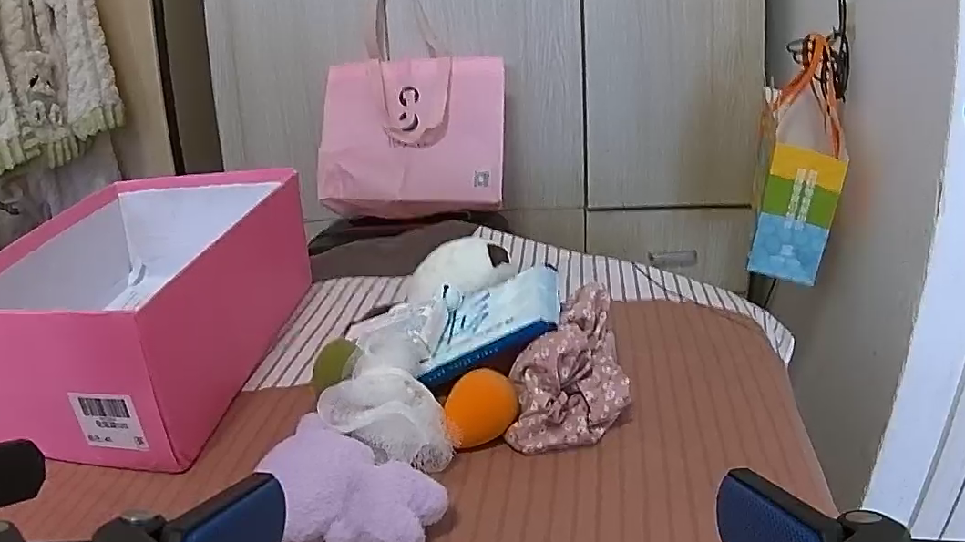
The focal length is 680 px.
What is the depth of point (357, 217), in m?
1.164
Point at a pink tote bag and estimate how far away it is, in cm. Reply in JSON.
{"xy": [410, 131], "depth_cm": 109.9}
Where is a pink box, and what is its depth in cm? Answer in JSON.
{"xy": [107, 341], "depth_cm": 32.7}
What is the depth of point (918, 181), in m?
0.645
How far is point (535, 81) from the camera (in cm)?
117.2
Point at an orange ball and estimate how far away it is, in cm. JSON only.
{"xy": [481, 406], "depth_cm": 38.8}
